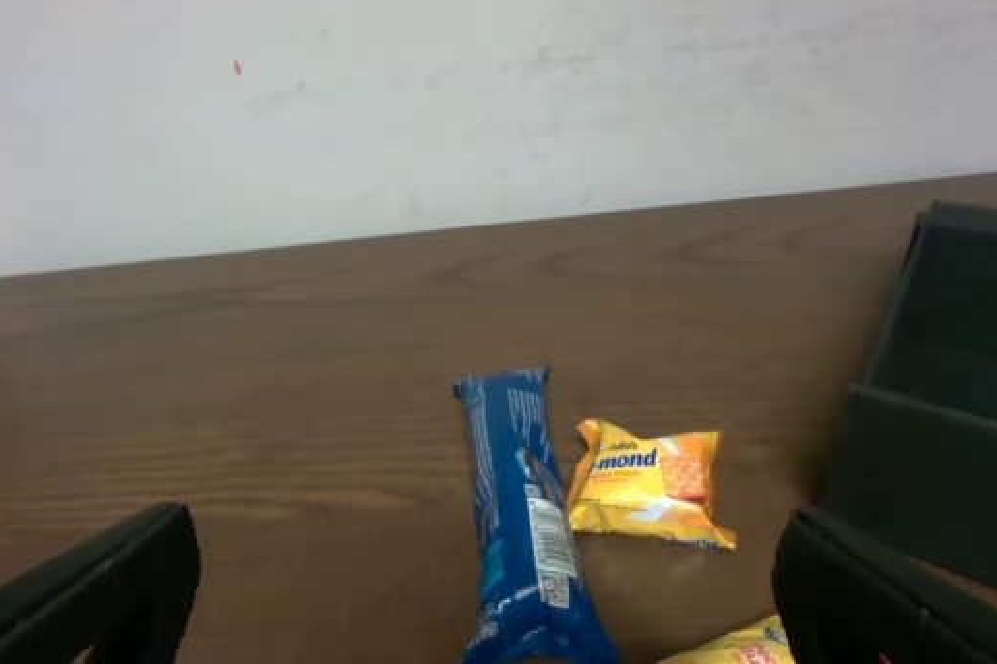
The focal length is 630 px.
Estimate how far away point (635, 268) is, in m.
0.502
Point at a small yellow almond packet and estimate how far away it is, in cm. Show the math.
Pixel: (641, 486)
Endpoints: (575, 477), (712, 489)
Size in the image = sqrt((712 - 575)**2 + (489 - 477)**2) = 138 px
Actual size ~ 6.1 cm
Depth = focal length * actual size / size in the image = 630 * 6.1 / 138 = 27.8 cm
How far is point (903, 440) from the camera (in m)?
0.234
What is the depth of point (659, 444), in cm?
29.2
